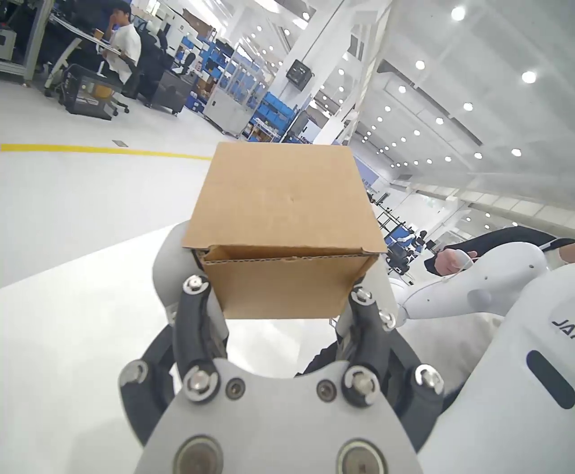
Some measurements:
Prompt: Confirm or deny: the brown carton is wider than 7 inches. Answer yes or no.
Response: no

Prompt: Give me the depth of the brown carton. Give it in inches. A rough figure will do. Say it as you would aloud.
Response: four inches

